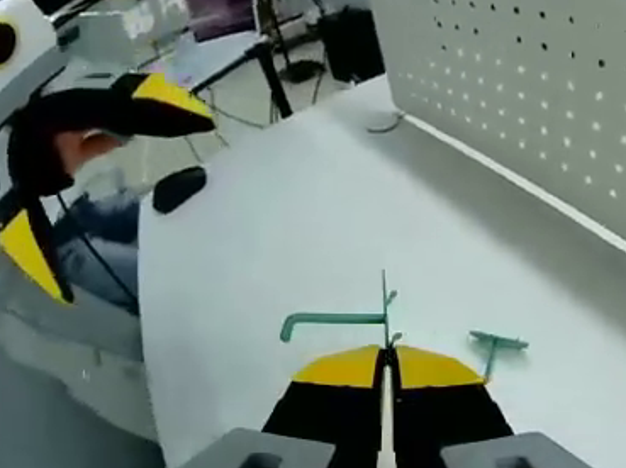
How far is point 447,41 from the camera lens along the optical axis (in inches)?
11.85

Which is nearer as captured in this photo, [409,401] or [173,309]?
[409,401]

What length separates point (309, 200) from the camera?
419mm

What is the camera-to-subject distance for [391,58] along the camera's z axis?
0.42m

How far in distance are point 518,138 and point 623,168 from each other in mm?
114

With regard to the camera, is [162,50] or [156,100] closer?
[156,100]

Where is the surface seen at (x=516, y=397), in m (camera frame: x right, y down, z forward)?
(0.126, 0.115, 0.193)

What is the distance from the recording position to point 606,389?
163mm

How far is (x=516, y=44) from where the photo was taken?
0.22 m

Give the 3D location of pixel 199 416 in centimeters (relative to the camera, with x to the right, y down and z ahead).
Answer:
(-10.3, 15.6, 26.8)

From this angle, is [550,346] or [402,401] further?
[550,346]

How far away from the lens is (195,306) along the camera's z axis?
360mm

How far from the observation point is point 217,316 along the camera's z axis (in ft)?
1.12

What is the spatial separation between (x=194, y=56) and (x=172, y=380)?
78.3 cm

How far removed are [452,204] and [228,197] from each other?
0.30 m

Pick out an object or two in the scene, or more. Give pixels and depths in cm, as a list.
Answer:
- dark mouse [178,189]: 51.6 cm

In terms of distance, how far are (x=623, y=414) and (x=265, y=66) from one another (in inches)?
36.78

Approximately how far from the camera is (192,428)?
0.26 meters
